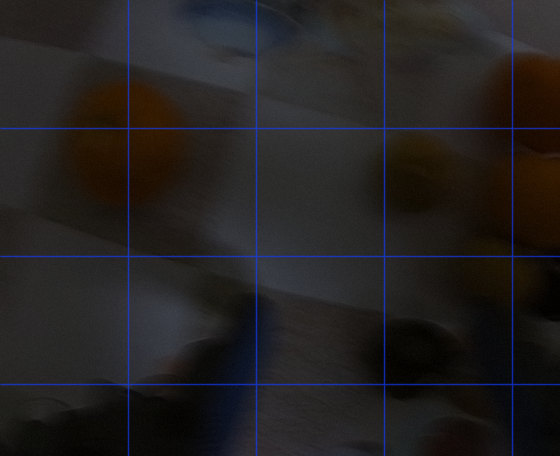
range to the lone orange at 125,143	11.1 centimeters
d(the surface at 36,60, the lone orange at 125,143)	7.3 centimeters
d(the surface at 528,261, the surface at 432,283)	3.4 centimeters
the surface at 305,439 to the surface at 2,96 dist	16.3 centimeters
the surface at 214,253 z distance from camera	13.7 centimeters
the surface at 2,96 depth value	13.8 centimeters
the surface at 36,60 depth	14.0 centimeters
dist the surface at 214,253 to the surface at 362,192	5.2 centimeters
